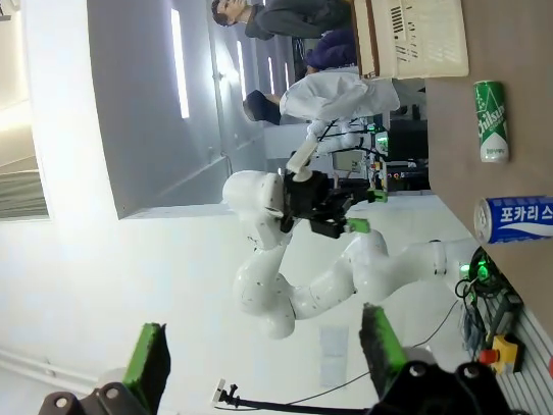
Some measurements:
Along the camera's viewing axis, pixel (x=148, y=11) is nine feet out.
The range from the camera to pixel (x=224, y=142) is fourteen feet.
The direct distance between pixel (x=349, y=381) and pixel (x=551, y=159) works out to eight feet.
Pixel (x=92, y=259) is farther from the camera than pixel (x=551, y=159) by six feet.
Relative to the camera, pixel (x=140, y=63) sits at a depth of eight feet.
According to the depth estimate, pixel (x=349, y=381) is eight feet from the camera.
